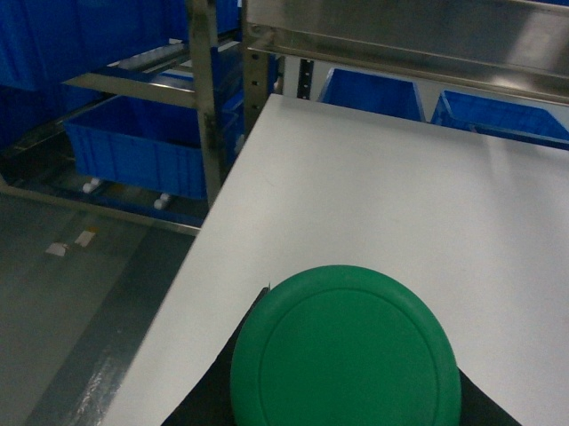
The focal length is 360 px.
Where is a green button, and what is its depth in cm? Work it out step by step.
Location: (345, 351)
Edges: (236, 345), (450, 345)
Size in pixels = 450 − 236 = 214 px
Real size ≈ 3.9 cm
Distance = focal length × real size ÷ size in pixels = 360 × 3.9 ÷ 214 = 6.6 cm
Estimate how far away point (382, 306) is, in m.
0.063
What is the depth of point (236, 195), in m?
0.410
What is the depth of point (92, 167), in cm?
107.8
